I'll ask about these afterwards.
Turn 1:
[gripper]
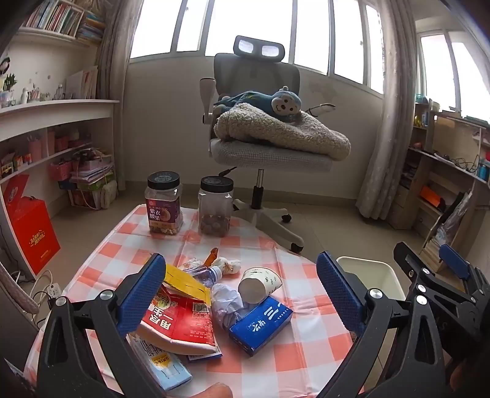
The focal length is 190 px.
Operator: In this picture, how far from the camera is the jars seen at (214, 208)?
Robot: about 517 mm
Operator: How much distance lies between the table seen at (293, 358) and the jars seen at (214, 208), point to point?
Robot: about 413 mm
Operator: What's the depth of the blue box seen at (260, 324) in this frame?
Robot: about 262 mm
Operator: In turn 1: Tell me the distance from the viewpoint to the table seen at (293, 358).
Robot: about 232 mm
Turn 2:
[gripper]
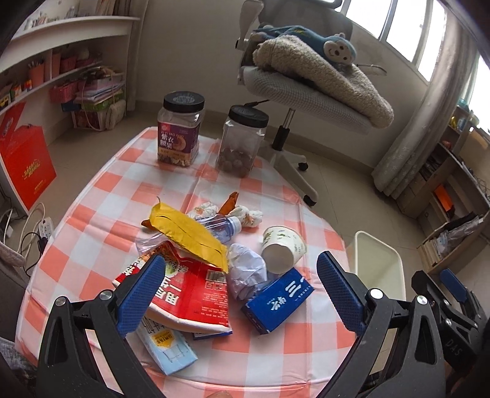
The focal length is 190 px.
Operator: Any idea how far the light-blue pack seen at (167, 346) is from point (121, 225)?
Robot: about 229 mm
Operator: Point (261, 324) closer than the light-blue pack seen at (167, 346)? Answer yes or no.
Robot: no
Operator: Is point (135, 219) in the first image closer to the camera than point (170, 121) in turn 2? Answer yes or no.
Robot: no
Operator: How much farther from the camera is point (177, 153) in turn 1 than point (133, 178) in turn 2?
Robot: 916 mm
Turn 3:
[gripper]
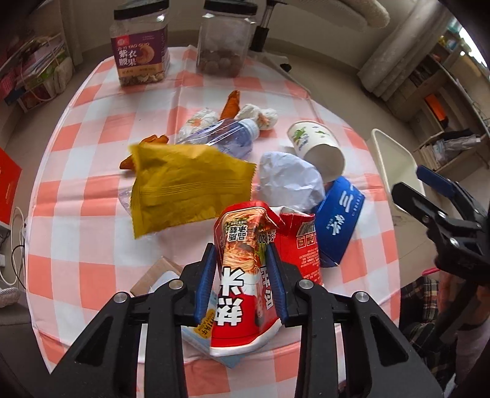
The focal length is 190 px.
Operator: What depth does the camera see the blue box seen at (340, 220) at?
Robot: about 193 mm
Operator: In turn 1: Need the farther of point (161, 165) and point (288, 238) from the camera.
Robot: point (161, 165)
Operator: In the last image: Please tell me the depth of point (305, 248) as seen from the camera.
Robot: about 151 mm
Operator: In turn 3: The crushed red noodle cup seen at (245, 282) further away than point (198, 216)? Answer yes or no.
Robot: no
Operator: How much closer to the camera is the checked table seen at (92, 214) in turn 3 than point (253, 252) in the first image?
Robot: 319 mm
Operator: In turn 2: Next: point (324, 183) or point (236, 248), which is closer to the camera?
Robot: point (236, 248)
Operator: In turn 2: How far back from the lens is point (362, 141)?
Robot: about 1218 mm
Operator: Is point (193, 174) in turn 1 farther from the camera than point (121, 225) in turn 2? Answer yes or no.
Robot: yes
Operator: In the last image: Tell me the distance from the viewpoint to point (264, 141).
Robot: about 266 mm
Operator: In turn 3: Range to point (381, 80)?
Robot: about 848 mm
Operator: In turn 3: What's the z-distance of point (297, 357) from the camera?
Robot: about 165 mm
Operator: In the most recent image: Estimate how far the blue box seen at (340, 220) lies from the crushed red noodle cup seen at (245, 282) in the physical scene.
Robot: about 154 mm
